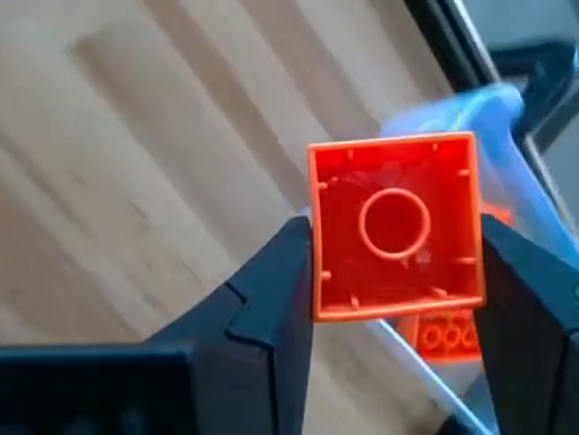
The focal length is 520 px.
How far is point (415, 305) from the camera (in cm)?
9.1
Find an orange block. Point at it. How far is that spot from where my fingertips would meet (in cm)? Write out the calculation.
Where the fingertips would meet: pixel (390, 239), depth ≈ 10.9 cm
Orange block: pixel (395, 184), depth ≈ 9.6 cm
Forward = object depth − fingertip depth = 9.6 − 10.9 = -1.3 cm
Right of the fingertips ≈ 0.0 cm
Down from the fingertips ≈ -1.2 cm
Straight-line distance = √(forward² + right² + down²) = √((-1.3)² + 0.0² + (-1.2)²) = 1.8 cm
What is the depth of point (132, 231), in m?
0.257
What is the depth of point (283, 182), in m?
0.300
